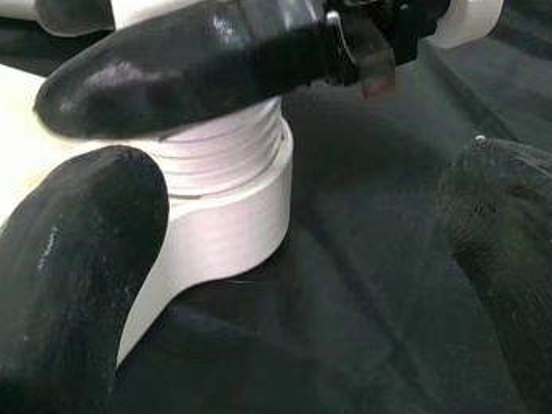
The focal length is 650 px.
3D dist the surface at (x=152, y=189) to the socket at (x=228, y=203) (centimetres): 8.9
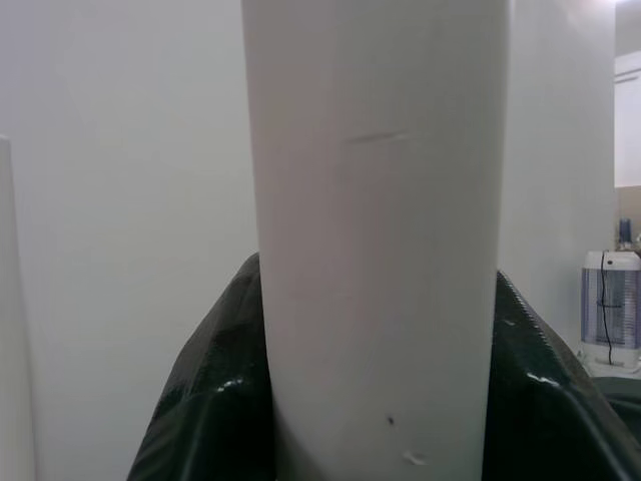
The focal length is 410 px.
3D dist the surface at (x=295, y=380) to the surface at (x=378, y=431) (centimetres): 1.3
